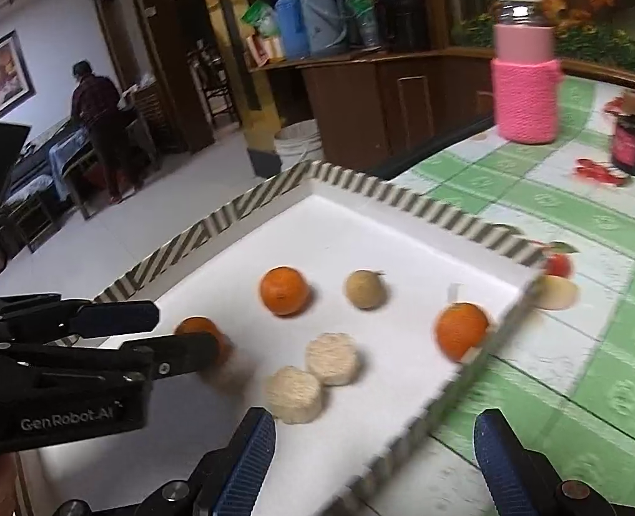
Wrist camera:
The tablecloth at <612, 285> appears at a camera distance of 20.3 cm.
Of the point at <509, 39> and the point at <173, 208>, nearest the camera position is the point at <509, 39>.
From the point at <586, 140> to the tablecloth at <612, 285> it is 29.0 cm.
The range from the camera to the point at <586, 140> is 38.8 cm.
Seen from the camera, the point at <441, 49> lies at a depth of 122.6 cm.
